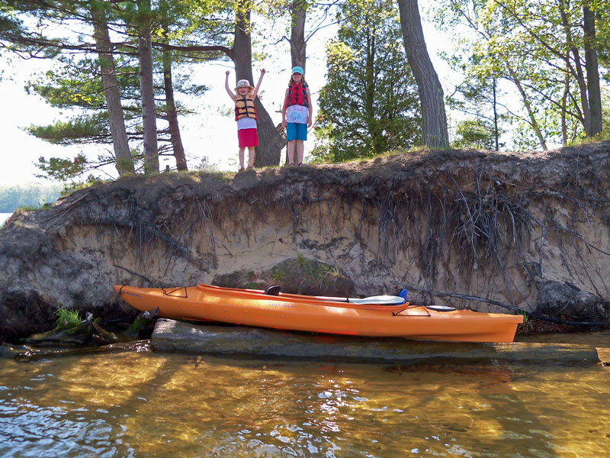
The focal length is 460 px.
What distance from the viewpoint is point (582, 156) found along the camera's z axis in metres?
7.07

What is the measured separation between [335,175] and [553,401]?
14.0 feet

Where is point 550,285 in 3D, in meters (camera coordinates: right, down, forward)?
(3.43, 0.78, 6.43)

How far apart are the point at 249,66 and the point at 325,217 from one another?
192 inches

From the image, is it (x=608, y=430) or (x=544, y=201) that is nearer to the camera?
(x=608, y=430)

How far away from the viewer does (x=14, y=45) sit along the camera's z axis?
6953 mm

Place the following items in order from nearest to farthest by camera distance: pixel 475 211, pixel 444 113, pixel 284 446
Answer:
pixel 284 446
pixel 475 211
pixel 444 113

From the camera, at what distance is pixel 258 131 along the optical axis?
10133mm

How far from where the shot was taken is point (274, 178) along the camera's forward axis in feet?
23.4

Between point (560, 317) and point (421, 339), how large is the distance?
93.4 inches

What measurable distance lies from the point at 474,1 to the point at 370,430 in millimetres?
16816

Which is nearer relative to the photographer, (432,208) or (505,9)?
(432,208)

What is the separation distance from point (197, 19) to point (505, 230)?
6790mm

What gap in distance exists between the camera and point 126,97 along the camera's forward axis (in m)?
13.9

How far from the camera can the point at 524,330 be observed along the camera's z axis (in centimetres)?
620

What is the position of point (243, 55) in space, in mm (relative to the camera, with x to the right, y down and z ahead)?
(-1353, -3824, 10133)

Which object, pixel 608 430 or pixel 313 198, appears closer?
pixel 608 430

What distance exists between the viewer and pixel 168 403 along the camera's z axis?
388cm

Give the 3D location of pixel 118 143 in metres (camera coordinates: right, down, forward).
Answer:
(-4.42, -2.02, 10.90)

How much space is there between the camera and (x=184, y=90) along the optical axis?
47.3 ft

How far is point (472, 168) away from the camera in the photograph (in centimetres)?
688

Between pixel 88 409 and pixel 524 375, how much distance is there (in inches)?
158

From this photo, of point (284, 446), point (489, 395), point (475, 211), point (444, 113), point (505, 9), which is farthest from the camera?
point (505, 9)
